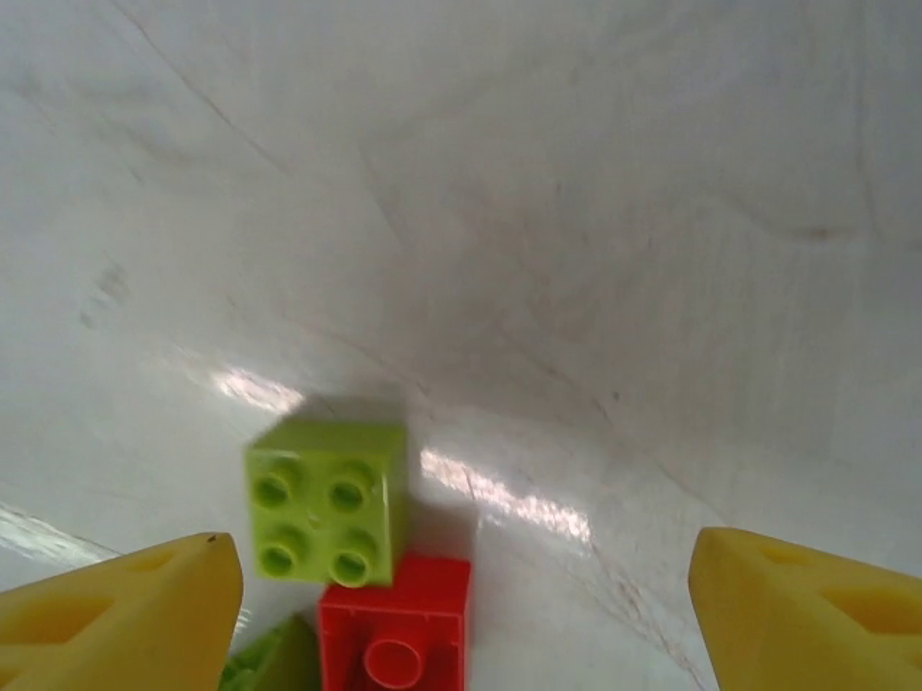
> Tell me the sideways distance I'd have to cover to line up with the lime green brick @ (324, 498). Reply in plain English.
Roughly 28 mm to the left.
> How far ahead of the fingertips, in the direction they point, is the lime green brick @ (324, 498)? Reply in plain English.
Estimated 23 mm.
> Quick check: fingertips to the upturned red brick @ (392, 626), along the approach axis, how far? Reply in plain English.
17 mm from the fingertips.
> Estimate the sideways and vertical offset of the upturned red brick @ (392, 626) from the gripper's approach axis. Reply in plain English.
Go 15 mm to the left and 39 mm down.
